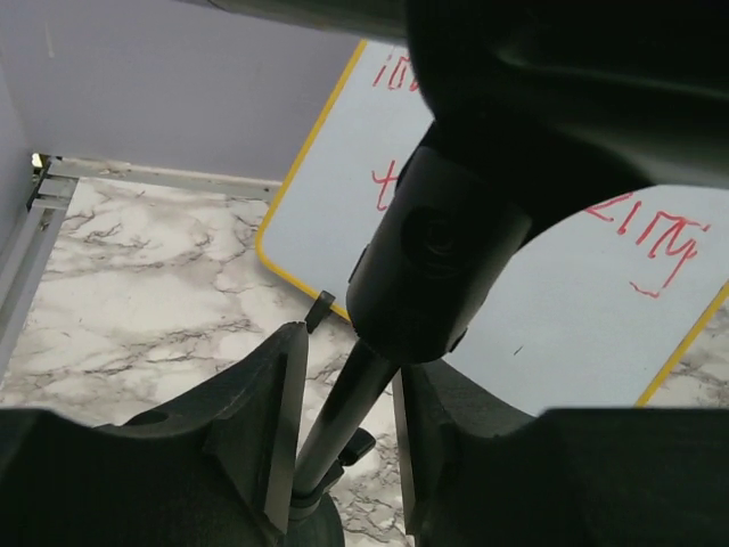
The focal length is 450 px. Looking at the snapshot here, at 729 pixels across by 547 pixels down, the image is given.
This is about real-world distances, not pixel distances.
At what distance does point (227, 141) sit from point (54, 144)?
0.17 metres

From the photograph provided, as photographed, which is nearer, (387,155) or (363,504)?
(363,504)

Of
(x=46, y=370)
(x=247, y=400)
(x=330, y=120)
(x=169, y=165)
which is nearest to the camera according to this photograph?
(x=247, y=400)

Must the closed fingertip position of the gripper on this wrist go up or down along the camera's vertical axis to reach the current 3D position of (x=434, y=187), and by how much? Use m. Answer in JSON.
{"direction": "up", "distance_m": 0.032}

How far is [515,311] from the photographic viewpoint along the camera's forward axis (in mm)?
365

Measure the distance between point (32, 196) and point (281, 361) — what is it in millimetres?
437

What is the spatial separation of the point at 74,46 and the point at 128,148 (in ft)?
0.35

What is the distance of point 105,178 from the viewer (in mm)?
448

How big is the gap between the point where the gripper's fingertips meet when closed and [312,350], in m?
0.25

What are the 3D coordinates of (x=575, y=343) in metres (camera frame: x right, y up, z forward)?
(0.167, -0.052, 0.357)

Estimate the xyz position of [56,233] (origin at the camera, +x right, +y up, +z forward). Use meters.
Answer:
(-0.276, 0.041, 0.391)

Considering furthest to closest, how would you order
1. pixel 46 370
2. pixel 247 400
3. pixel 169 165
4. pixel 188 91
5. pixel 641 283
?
pixel 169 165
pixel 188 91
pixel 641 283
pixel 46 370
pixel 247 400

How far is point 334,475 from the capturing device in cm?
18.1

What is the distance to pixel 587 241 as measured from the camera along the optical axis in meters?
0.35

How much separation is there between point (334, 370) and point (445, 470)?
0.32 m

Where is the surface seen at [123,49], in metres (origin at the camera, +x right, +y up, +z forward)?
(-0.214, 0.201, 0.387)

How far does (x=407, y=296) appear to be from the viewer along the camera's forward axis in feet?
0.24

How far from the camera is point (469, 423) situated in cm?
6.9

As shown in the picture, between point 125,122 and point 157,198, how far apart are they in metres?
0.08

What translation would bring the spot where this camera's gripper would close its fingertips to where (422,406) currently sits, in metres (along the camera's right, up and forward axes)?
(0.018, -0.007, -0.057)

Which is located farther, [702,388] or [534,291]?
[702,388]

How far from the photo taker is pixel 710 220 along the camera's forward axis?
1.088ft

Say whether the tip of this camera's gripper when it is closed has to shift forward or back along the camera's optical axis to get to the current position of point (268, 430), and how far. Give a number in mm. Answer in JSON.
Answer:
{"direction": "back", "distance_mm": 41}

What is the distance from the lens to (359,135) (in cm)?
37.9

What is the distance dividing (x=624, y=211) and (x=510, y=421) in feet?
1.09

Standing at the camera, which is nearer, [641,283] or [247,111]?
[641,283]

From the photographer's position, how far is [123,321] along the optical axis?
351 millimetres
